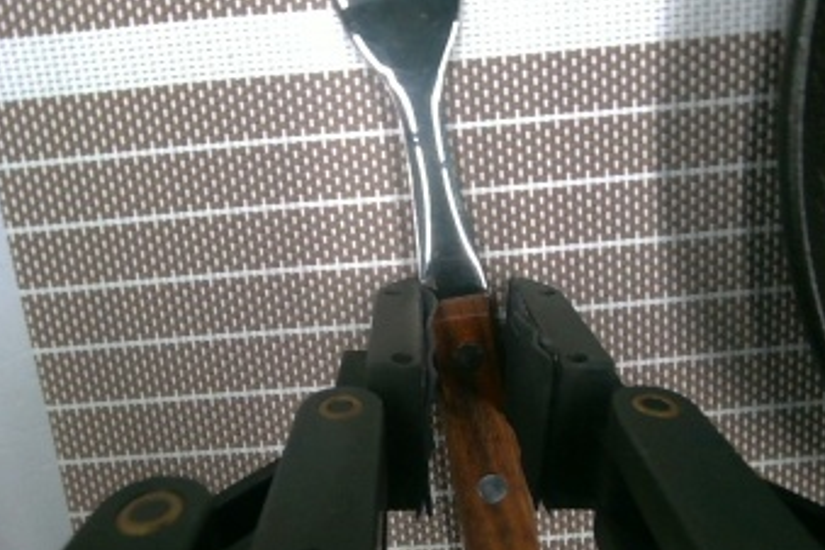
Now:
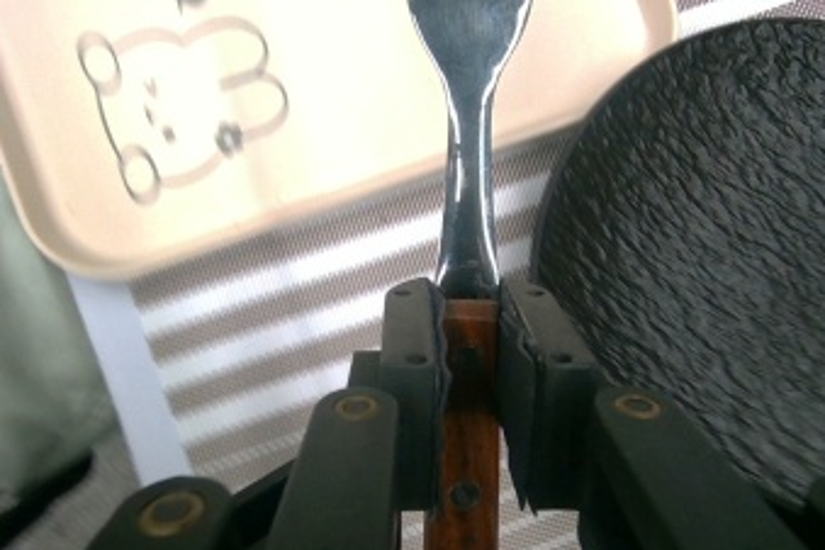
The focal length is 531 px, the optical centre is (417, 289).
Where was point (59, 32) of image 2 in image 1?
out of view
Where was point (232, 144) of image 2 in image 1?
out of view
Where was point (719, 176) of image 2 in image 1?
out of view
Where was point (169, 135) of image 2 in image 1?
out of view
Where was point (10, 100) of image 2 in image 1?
out of view
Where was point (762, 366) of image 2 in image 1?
out of view
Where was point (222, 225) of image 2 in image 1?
out of view
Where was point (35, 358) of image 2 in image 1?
out of view
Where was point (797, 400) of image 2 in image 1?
out of view
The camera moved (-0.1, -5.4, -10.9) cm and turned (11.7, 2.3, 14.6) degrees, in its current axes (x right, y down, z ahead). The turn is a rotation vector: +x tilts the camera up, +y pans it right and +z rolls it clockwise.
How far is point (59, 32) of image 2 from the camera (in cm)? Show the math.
Same point in image 1: out of view, so can't triangulate
Depth by eye ~ 21.2 cm
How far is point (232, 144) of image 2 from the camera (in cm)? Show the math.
Same point in image 1: out of view, so can't triangulate
Depth by eye ~ 21.3 cm
